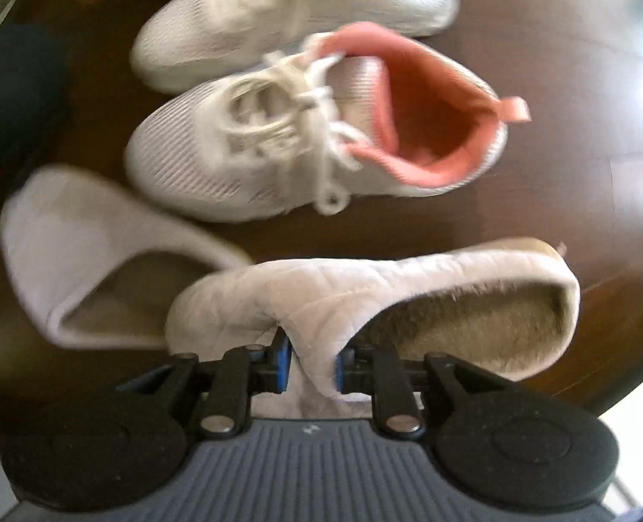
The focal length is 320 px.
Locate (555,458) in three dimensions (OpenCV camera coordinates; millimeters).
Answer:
(47, 39, 41)

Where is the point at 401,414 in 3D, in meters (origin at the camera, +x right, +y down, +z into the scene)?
(0.017, 0.033, 0.061)

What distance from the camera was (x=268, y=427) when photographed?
6.1 centimetres

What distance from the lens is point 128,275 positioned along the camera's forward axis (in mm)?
190

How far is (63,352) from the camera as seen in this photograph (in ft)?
0.670

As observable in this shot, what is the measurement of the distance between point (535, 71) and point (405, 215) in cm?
16.2

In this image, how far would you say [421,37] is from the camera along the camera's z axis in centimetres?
16.3

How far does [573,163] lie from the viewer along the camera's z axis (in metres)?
0.180

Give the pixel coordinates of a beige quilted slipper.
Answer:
[360,294]

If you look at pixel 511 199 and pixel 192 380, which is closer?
pixel 192 380

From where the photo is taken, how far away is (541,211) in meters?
0.188

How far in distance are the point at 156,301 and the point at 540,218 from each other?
27.8cm

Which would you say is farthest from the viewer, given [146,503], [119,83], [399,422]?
[119,83]

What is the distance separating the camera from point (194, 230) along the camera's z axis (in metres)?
0.183

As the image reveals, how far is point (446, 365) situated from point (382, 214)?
0.123 metres

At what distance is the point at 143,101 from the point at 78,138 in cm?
6.2

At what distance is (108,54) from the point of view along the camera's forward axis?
0.156m

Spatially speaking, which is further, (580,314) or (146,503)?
(580,314)
